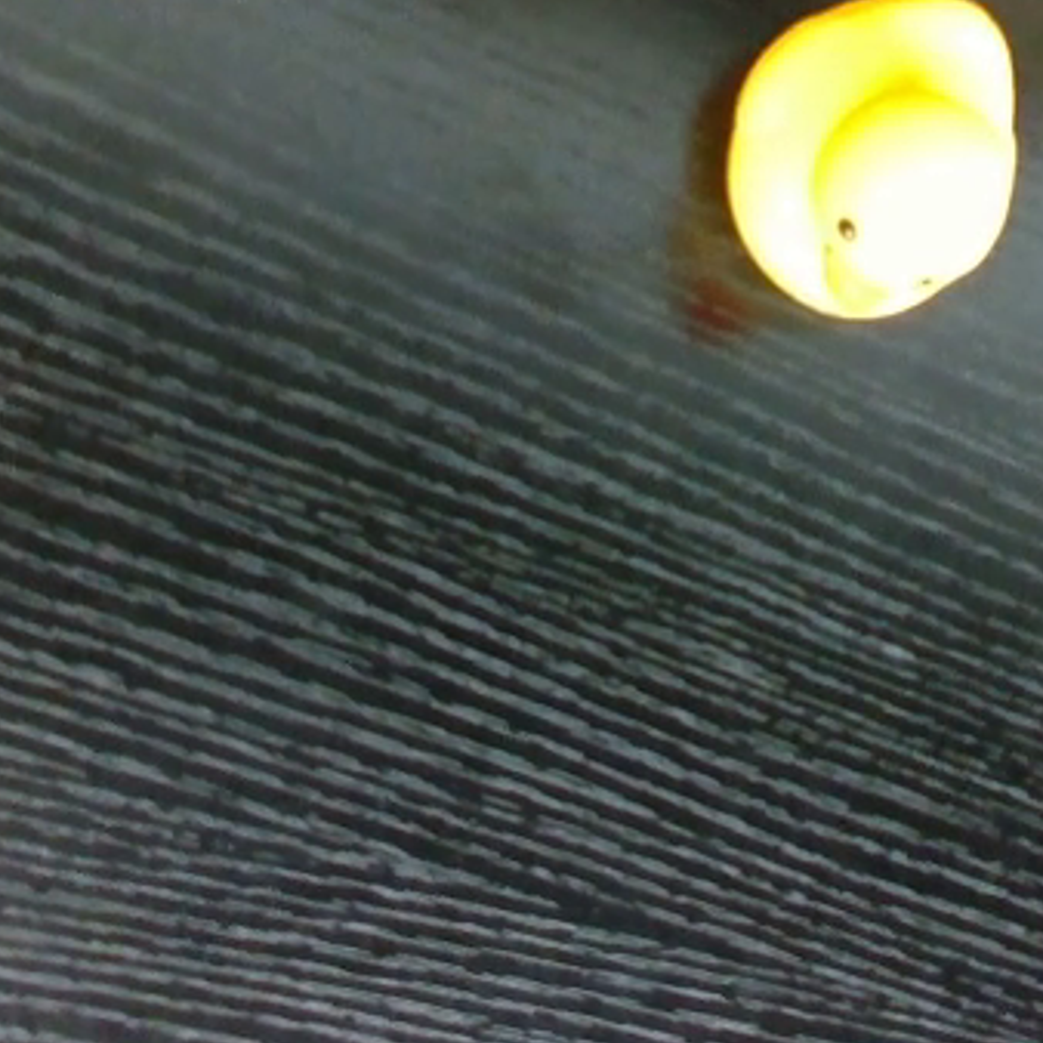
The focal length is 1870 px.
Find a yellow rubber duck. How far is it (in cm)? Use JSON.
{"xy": [874, 115], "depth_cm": 27.3}
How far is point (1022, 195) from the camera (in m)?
0.32
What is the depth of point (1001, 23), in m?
0.32
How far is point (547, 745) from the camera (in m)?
0.29
